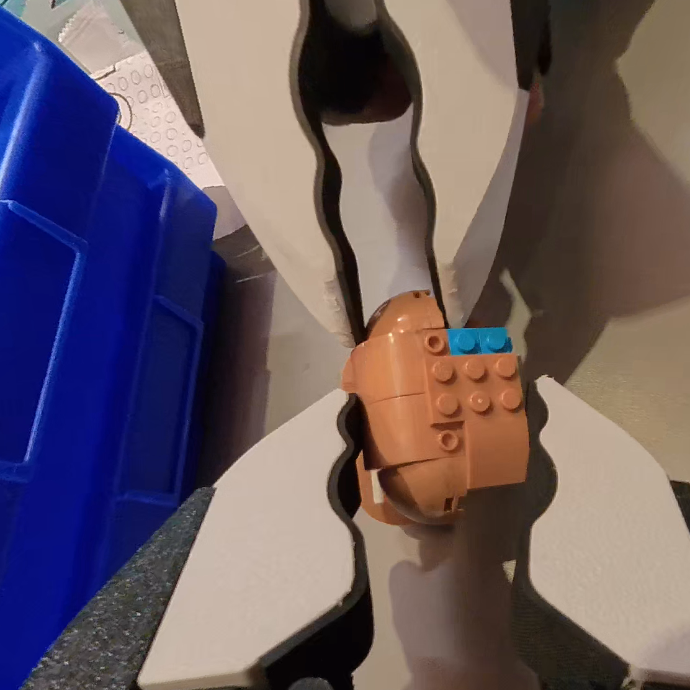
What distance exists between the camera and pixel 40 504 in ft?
0.513

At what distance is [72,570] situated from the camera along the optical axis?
163mm

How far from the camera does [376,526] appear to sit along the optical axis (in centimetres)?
17.6

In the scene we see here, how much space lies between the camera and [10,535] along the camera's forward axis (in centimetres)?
14.7

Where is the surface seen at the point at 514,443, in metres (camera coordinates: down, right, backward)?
(0.024, 0.042, -0.114)

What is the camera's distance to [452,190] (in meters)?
0.118

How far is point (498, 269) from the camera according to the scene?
19.6cm

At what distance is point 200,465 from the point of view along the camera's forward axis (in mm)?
236

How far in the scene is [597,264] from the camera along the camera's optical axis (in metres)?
0.173

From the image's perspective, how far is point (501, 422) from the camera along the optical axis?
0.115m

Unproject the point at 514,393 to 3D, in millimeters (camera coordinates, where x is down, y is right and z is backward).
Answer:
(12, 43, -117)

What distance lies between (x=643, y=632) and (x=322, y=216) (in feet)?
0.341

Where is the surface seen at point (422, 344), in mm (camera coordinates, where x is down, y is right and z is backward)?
(1, 20, -123)
